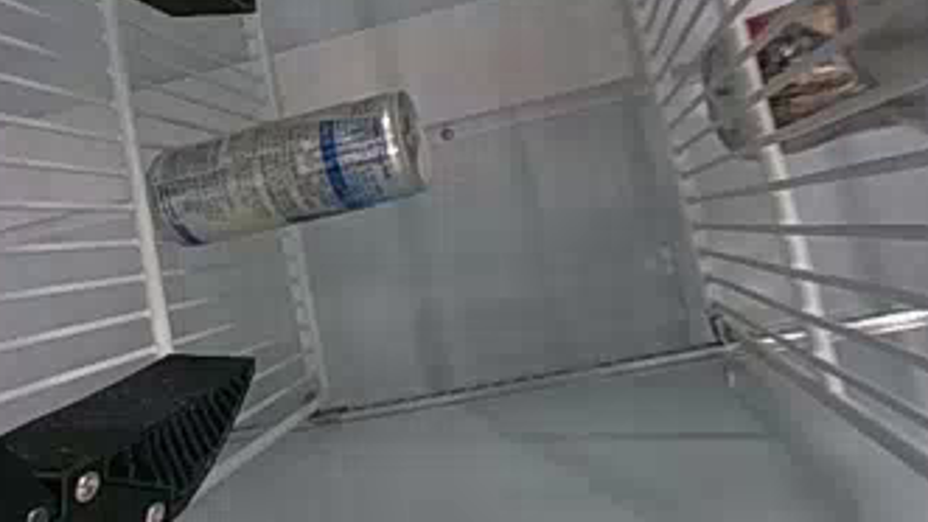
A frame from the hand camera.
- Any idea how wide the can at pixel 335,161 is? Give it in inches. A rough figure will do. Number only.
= 2
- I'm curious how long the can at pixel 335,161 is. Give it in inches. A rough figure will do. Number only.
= 5
